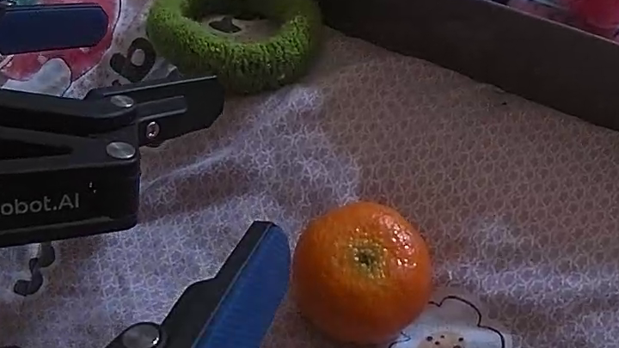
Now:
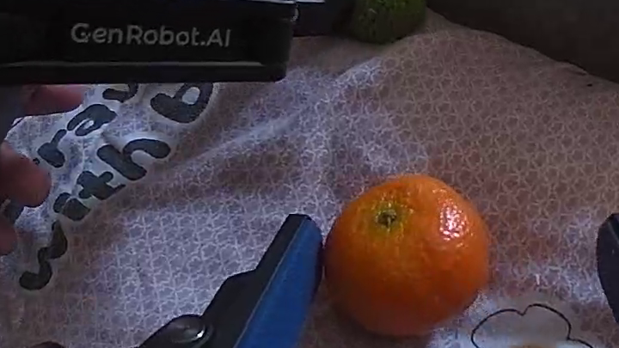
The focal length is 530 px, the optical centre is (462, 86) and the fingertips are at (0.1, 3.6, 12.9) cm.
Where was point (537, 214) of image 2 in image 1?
[451, 220]
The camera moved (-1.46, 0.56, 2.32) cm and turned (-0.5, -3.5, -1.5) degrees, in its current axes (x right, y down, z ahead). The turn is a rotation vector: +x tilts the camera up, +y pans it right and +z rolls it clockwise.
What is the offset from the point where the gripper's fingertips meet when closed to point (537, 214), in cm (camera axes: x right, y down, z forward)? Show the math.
In image 1: (451, 220)
Lens distortion: small
With the camera's turn undone = (451, 220) rotated by (0.5, 3.5, 1.5) degrees = (480, 215)
Shift in x = 480 − 537 = -57 px
Pixels from centre = 480 − 462 = 18 px
Depth = (focal length × move right − pixels from centre × move ahead) / shift = (530 × (-1.46) − 18 × 2.32) / (-57) = (-773.8 − 41.76) / (-57) = -815.56 / (-57) = 14.3 cm
Right of the camera = (x − centre x) × depth / focal length = (537 − 462) × 14.3 / 530 = 2.0 cm
Down from the camera = (y − centre y) × depth / focal length = (214 − 86) × 14.3 / 530 = 3.5 cm
From the fingertips = (right, down, depth) − fingertips = (2.0, 3.5, 14.3) − (0.1, 3.6, 12.9) = (1.9, -0.1, 1.4) cm
Between the fingers? maybe
